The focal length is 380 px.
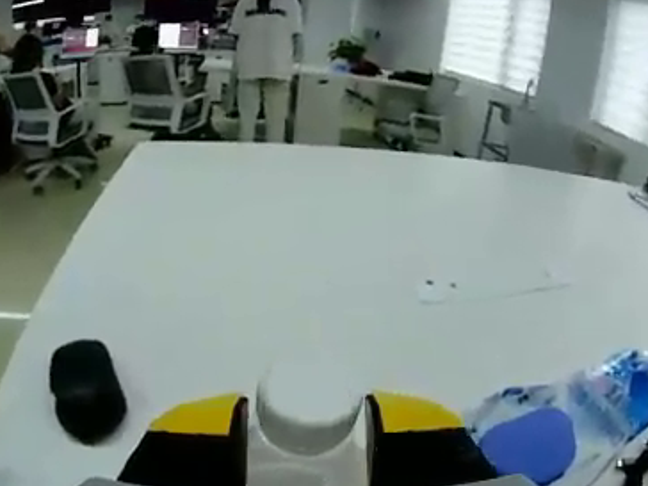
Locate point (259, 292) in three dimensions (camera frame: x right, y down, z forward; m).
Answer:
(-0.072, 0.056, 0.414)

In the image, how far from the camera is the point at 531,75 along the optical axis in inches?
115.25

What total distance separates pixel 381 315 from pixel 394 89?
3444 mm

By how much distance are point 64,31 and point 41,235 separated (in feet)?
6.137

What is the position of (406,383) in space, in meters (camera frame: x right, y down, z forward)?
(0.078, 0.131, 0.328)

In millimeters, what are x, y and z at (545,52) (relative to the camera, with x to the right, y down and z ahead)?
(2030, -1688, 2651)

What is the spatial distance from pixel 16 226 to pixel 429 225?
7.546 feet

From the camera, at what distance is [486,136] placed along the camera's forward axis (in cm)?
306.1

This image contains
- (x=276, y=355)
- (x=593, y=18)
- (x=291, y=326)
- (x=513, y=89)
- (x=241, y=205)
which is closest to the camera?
(x=276, y=355)

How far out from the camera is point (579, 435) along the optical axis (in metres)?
0.265

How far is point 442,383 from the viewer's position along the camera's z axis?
33.0 centimetres

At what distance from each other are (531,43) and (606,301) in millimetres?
3468

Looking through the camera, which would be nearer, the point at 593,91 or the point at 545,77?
the point at 593,91

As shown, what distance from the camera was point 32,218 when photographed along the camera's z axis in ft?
5.954

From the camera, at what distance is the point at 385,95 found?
3.496 metres

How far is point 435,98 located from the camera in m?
3.087

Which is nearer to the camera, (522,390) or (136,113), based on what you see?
(522,390)

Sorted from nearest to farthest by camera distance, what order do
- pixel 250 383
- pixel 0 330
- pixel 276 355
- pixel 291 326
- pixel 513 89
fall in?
pixel 250 383 < pixel 276 355 < pixel 291 326 < pixel 0 330 < pixel 513 89

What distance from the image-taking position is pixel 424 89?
321.8 cm

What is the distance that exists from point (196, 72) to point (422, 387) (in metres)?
2.941

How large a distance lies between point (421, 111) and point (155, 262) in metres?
3.311

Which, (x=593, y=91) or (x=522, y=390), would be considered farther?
(x=593, y=91)

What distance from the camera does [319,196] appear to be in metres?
0.669
